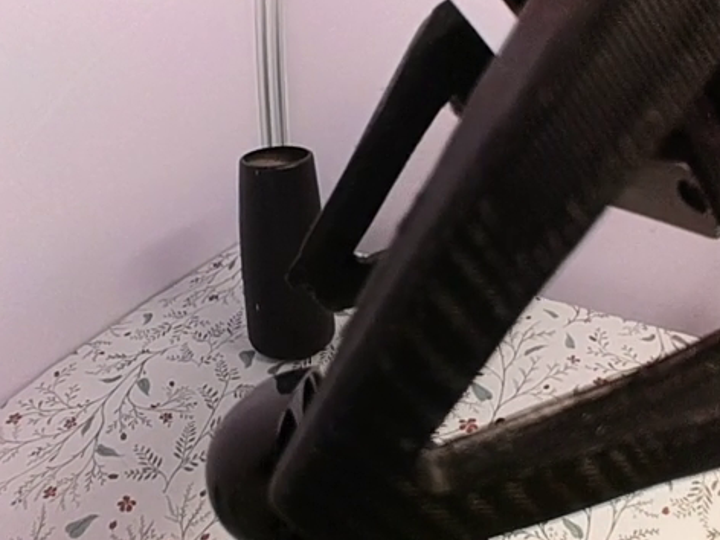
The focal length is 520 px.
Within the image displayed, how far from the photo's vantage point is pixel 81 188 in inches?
21.12

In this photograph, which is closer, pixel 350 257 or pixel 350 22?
pixel 350 257

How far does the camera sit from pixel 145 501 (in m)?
0.382

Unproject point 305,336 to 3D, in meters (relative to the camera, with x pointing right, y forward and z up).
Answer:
(-0.057, 0.539, -0.069)

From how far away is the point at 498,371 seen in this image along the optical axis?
528 millimetres

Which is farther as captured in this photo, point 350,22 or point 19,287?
point 350,22

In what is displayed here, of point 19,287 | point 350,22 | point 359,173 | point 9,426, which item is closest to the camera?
point 359,173

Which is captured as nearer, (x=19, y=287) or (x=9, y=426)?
(x=9, y=426)

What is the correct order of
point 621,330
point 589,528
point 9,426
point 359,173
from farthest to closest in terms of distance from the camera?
point 621,330 → point 9,426 → point 589,528 → point 359,173

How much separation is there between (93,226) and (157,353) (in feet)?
0.553

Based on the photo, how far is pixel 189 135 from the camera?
0.666 metres

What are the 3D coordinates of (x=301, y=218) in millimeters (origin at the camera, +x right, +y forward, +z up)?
(-55, 486, 48)

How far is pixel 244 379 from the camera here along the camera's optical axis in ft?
1.720

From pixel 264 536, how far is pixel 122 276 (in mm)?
625

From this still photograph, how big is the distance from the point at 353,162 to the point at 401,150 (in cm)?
1.2

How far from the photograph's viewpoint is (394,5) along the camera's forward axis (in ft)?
2.074

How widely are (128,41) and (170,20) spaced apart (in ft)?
0.231

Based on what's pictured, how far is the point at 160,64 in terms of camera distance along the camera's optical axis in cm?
59.2

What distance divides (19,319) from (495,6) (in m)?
0.662

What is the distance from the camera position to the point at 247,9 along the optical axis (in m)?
0.695

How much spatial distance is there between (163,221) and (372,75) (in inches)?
13.69

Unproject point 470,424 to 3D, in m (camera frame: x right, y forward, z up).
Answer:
(0.102, 0.461, -0.144)

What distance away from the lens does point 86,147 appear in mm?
527
